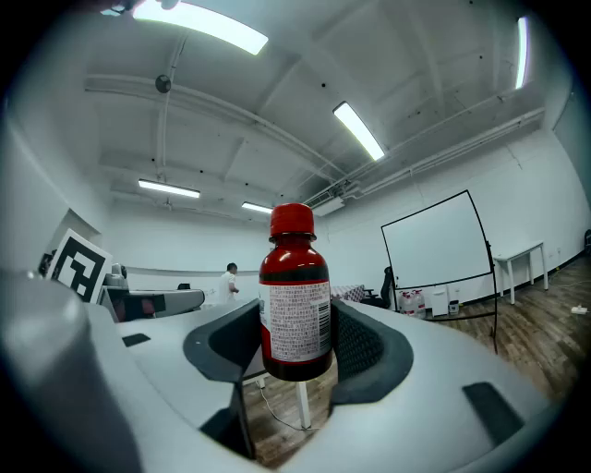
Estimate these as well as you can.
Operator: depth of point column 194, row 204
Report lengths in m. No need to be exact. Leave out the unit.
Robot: 3.74
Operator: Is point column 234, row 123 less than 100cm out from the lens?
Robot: no
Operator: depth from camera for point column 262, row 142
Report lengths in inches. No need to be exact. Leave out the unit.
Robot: 94
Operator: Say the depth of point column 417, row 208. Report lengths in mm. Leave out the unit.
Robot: 2774
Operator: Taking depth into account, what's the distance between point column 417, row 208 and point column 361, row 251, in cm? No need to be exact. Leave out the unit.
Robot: 186
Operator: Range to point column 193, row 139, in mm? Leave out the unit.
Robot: 2130
